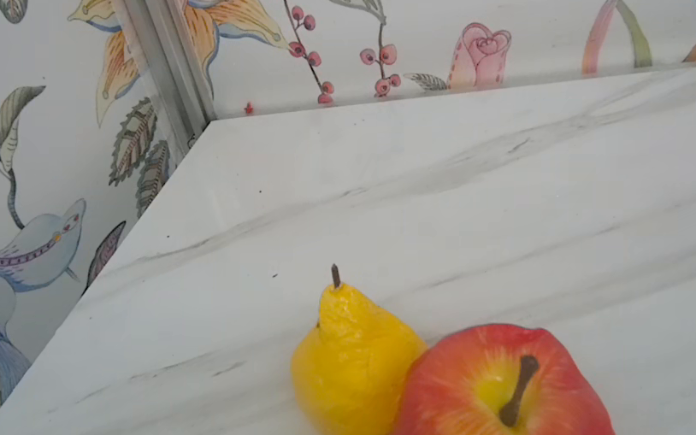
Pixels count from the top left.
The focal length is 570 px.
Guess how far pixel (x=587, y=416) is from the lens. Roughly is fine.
That's 168mm.
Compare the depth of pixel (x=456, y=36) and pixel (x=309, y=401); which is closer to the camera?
Pixel (x=309, y=401) is nearer.
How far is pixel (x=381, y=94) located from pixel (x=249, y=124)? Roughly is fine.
Roughly 122mm.
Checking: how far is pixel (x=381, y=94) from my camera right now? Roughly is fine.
Its depth is about 513mm.
